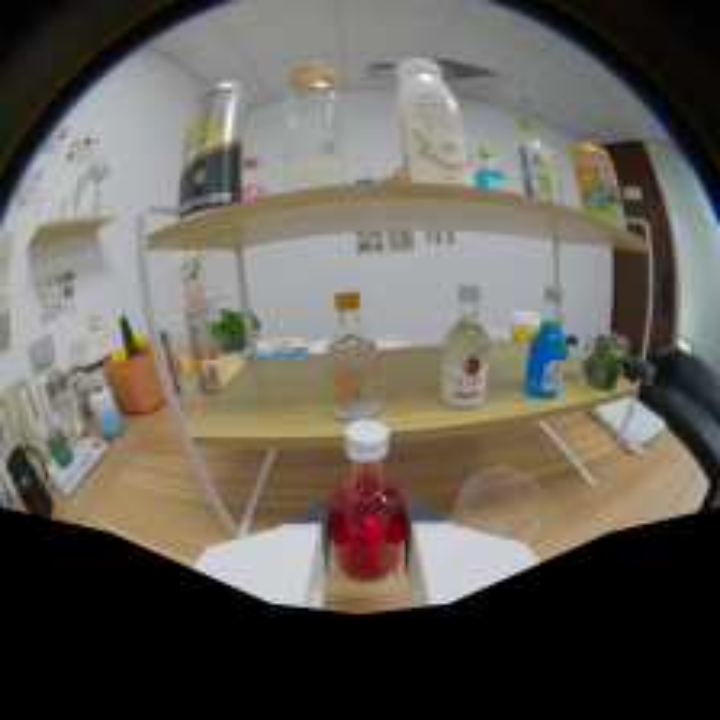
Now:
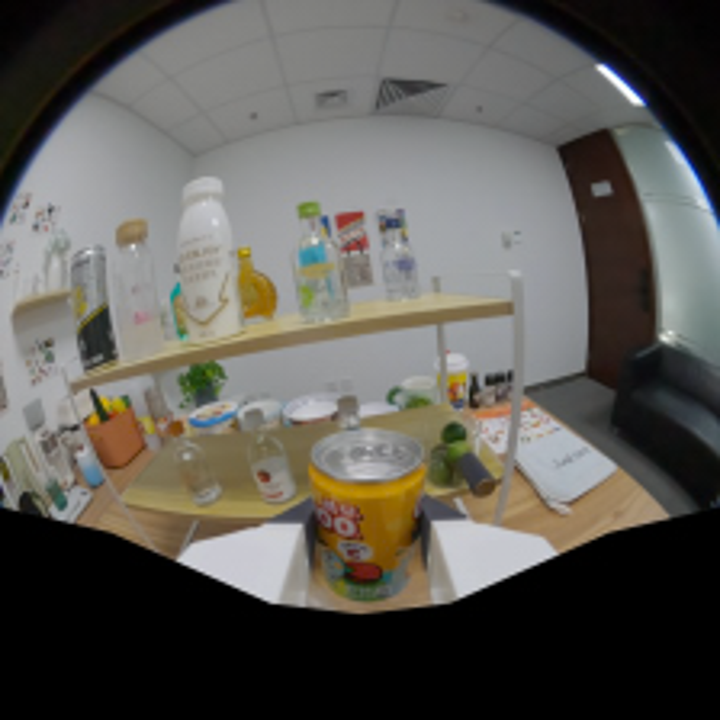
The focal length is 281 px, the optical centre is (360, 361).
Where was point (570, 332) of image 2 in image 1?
[594, 324]
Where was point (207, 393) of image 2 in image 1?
[241, 343]
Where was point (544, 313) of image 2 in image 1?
[572, 301]
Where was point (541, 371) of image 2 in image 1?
hidden
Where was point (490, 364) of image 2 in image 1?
hidden
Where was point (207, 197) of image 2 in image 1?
[435, 76]
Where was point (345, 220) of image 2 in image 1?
hidden
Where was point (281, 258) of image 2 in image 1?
hidden
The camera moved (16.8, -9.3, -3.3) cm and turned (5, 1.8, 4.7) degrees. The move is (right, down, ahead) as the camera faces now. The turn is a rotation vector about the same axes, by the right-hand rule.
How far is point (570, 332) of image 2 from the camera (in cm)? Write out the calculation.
Match in image 1: (594, 324)
Lens distortion: too large to triangulate
Depth ≈ 215.6 cm
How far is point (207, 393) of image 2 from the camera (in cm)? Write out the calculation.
Match in image 1: (241, 343)
Lens distortion: too large to triangulate
Depth ≈ 133.2 cm
